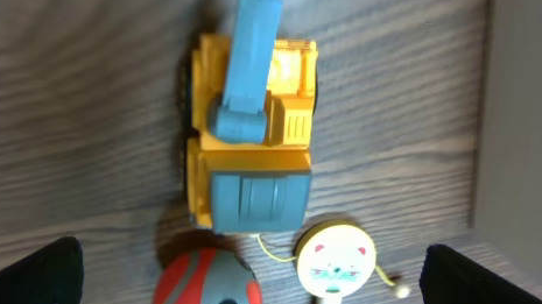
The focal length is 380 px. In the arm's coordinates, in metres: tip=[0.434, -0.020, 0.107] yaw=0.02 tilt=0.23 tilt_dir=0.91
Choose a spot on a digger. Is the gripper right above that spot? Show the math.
Digger: pixel (252, 161)
Going straight down, the gripper lands at: (232, 175)
Gap right in the image: about 0.008 m
Gap up in the image: about 0.002 m
Image right, in the arm's axes = (cos(yaw), sin(yaw)) = (cos(0.02), sin(0.02)) = (1.000, 0.020)
Image up, in the arm's axes = (-sin(yaw), cos(yaw)) = (-0.020, 1.000)
Move = gap right * image right + gap up * image up = 0.008 * (1.000, 0.020) + 0.002 * (-0.020, 1.000) = (0.008, 0.002) m
Target = tip + move = (0.434, -0.020) + (0.008, 0.002) = (0.442, -0.018) m
Length of the move = sqrt(0.008^2 + 0.002^2) = 0.008 m
Lined up (within 0.02 m)? 0.008 < 0.02, so yes
